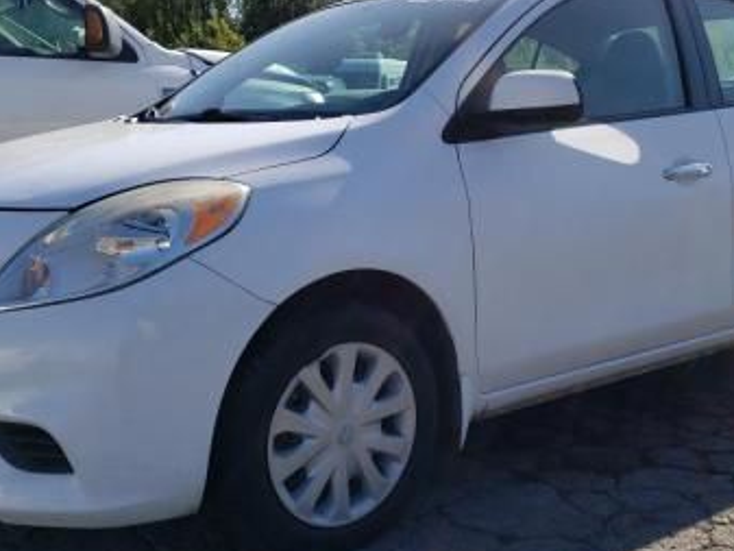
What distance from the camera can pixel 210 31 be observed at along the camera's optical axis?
49607mm

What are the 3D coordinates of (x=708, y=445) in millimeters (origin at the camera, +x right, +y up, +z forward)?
(1205, -598, 3929)

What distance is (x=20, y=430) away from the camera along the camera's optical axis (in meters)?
2.75

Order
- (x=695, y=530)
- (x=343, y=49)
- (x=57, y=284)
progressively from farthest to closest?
(x=343, y=49) > (x=695, y=530) > (x=57, y=284)

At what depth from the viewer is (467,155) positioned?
10.7ft

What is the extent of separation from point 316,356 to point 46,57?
3.81 m

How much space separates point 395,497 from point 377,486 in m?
0.07

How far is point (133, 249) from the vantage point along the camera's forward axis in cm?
275

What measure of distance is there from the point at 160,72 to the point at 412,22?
308 cm

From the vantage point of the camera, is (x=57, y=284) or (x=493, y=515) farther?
(x=493, y=515)

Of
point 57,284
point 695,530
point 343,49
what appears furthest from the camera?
point 343,49

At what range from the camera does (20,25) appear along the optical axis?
6.12m

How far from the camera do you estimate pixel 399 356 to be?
308cm

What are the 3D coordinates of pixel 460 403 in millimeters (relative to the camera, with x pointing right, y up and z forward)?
(273, -373, 3268)

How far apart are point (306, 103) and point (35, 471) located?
1.39 metres

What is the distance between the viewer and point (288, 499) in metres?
2.96

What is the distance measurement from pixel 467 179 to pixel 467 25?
0.58 meters

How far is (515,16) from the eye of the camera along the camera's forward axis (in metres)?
3.54

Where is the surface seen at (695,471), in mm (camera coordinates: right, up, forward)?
(1084, -646, 3676)

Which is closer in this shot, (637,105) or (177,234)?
(177,234)

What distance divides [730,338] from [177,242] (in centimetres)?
224

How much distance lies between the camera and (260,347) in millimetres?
2838

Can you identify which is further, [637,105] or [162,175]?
[637,105]
